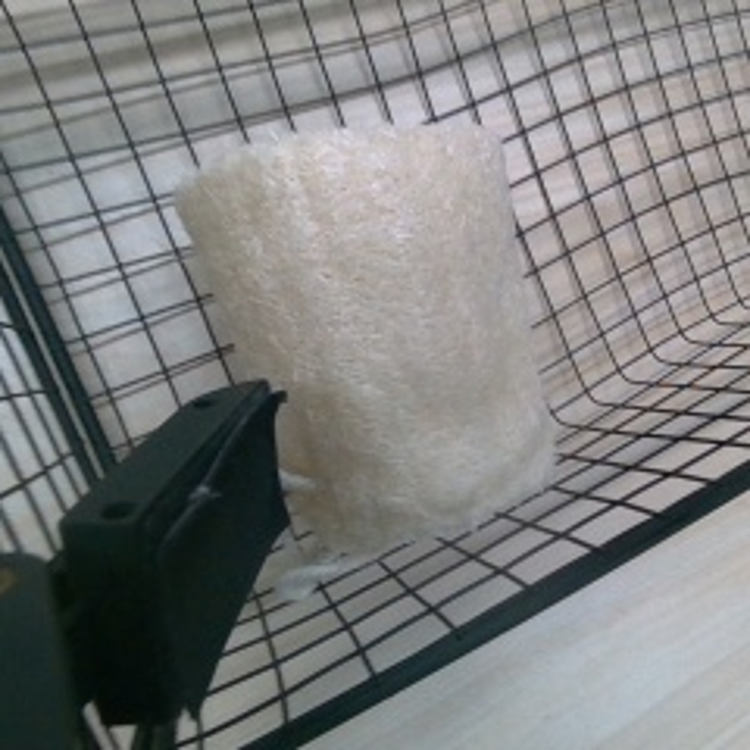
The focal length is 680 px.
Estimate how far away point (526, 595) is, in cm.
10.3
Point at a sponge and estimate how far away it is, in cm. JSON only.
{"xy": [370, 320], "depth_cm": 11.4}
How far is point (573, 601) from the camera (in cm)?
20.2
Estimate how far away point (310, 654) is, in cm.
17.3
